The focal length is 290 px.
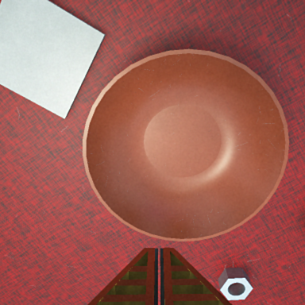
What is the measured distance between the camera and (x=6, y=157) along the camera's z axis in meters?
0.304

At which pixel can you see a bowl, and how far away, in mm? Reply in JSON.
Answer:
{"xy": [185, 145], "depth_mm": 286}

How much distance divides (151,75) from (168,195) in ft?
0.406

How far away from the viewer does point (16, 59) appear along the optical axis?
26.1 cm

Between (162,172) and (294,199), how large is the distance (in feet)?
0.472

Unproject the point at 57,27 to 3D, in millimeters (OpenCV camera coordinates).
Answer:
(-80, -106, 250)

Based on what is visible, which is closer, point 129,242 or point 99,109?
point 99,109

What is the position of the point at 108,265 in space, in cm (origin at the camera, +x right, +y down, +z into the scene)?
(-5.2, 13.5, 35.0)

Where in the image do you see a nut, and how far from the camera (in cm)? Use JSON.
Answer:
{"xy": [236, 288], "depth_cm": 34.6}

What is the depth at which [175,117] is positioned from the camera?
0.276 m

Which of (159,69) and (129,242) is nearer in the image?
(159,69)

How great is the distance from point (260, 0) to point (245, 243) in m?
0.247

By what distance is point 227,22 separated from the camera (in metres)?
0.248

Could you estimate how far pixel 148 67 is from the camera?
23.3 centimetres

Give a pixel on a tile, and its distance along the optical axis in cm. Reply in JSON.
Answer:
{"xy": [40, 52], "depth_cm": 25.8}

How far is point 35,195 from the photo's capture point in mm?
319

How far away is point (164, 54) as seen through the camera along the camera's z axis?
0.220 meters

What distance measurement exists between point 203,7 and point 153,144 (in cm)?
12.9

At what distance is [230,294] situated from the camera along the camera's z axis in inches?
13.25
